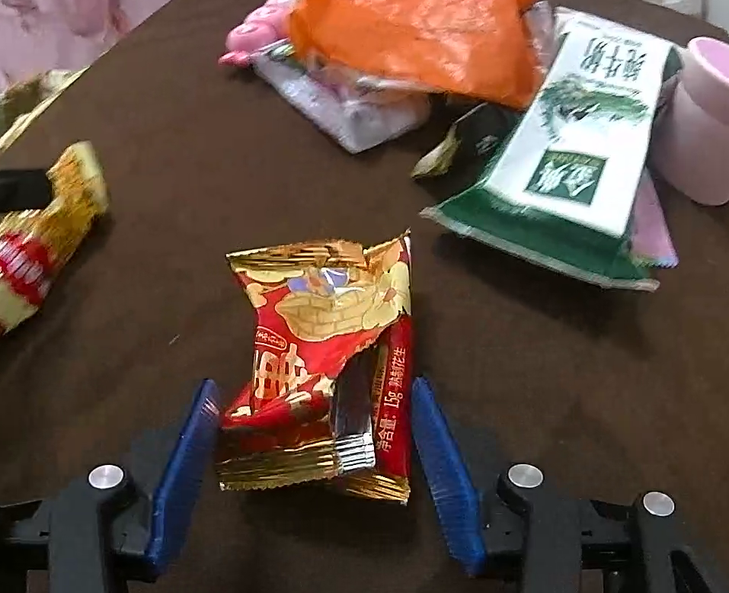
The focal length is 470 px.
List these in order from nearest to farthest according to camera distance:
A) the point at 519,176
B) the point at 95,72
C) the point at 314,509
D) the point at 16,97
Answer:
the point at 314,509
the point at 519,176
the point at 95,72
the point at 16,97

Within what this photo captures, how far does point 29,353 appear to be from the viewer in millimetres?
163

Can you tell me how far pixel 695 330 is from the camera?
0.495 feet

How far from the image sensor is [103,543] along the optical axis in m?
0.055

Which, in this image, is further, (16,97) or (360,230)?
(16,97)

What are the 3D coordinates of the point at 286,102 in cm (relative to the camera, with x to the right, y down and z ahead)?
(-4.1, -10.5, 23.7)

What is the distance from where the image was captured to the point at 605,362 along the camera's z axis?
14.9 centimetres

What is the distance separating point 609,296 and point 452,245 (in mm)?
65

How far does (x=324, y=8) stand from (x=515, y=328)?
16.3cm

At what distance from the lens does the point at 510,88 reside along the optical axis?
20.0 cm

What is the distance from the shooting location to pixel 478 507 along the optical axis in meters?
0.074

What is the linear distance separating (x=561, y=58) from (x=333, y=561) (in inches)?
8.49

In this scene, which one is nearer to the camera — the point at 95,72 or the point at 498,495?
the point at 498,495

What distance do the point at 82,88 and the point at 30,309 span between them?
214 mm

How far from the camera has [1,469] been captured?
0.442ft

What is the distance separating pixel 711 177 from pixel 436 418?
0.185 meters

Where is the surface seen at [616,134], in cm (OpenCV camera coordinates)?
(9.9, -6.0, 15.5)

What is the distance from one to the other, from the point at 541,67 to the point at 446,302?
13.6 centimetres

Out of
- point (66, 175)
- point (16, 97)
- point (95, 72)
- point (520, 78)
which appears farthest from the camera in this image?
point (16, 97)

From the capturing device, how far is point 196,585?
0.118 meters

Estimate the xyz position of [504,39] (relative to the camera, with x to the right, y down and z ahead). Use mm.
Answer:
(73, -126, 202)

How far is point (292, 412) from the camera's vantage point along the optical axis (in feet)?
0.366

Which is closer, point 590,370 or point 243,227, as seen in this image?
point 590,370
